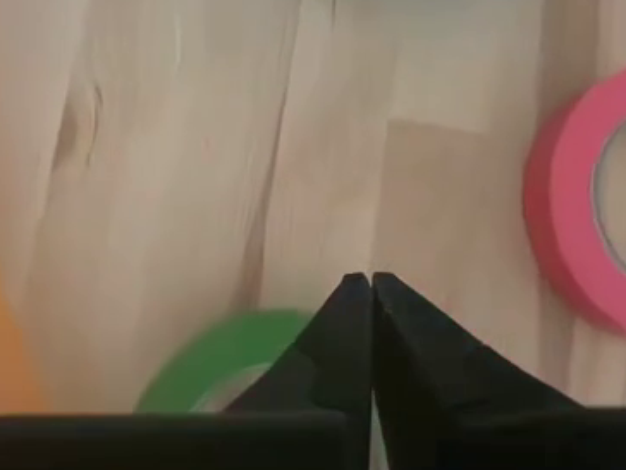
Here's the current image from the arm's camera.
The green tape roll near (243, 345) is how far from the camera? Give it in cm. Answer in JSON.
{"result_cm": 21.8}
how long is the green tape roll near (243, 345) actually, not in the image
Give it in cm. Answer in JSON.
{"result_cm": 7.4}
